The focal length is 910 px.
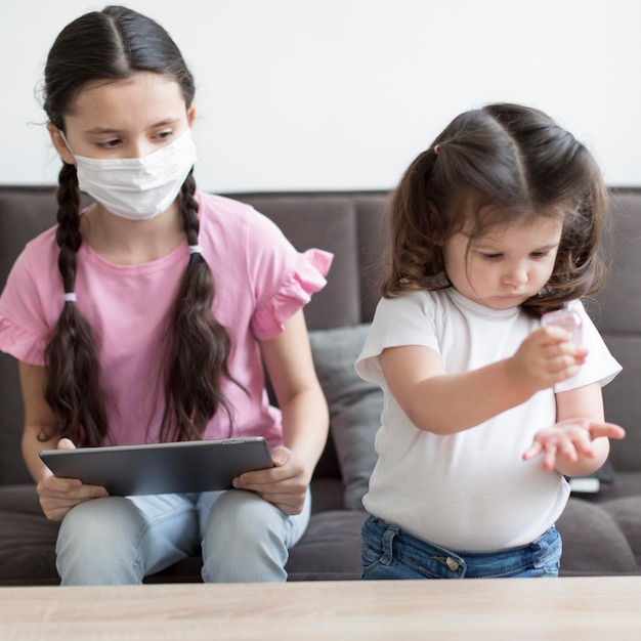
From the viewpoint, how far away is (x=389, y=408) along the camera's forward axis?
4.04ft

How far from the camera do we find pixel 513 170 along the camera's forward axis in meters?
1.05

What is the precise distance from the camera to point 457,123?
114 cm

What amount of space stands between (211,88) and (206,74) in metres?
0.04

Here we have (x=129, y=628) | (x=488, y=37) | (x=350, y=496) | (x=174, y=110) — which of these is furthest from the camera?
(x=488, y=37)

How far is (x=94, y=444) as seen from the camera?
155cm

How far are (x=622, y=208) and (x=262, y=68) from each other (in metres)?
0.93

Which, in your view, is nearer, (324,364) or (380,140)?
(324,364)

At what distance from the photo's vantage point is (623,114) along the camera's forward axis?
7.63 ft

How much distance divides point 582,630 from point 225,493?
66cm

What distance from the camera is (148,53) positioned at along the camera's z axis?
1.42m

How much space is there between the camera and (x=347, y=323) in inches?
79.2

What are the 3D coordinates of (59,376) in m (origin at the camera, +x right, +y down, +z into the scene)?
(-0.43, 0.09, 1.51)

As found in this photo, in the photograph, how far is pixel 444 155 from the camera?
3.63ft

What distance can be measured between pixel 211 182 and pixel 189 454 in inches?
48.6

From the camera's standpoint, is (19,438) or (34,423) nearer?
(34,423)

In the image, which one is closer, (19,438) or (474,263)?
(474,263)

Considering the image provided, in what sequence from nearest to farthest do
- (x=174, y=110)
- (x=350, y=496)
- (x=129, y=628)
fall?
1. (x=129, y=628)
2. (x=174, y=110)
3. (x=350, y=496)

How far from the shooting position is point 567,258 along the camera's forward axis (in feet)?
3.85

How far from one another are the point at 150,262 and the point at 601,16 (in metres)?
1.40

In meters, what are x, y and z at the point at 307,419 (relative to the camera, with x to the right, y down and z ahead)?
(-0.02, 0.17, 1.53)

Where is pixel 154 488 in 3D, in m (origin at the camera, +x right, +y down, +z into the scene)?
(-0.25, 0.25, 1.37)

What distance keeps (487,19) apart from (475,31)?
0.04 metres
